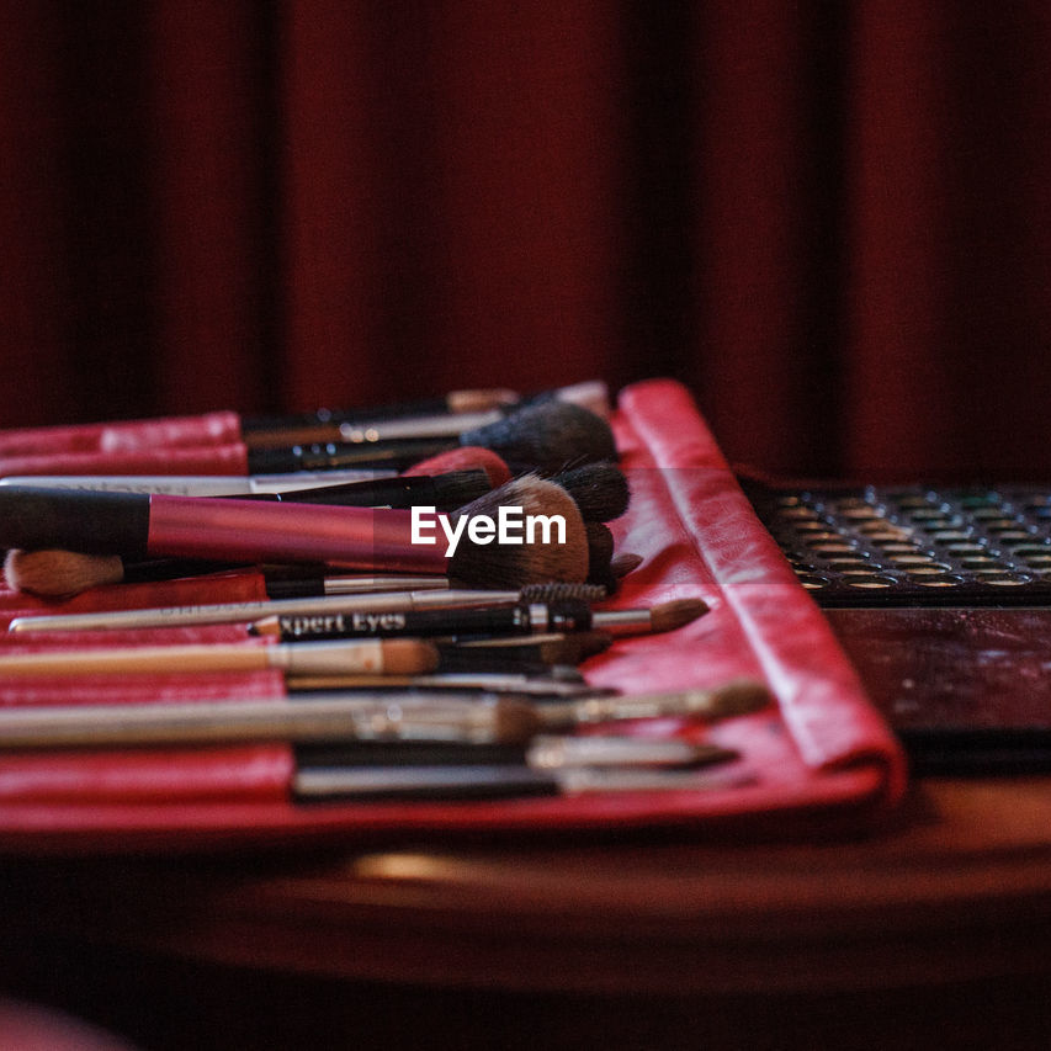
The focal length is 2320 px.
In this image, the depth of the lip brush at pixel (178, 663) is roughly 0.624m.
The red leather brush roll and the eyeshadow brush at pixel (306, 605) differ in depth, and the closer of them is the red leather brush roll.
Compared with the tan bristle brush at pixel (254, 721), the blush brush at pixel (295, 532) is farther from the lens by 0.114m.
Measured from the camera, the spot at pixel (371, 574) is 0.699m away.
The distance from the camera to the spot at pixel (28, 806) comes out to 0.558m.
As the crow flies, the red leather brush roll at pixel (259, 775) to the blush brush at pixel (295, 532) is 0.148m.
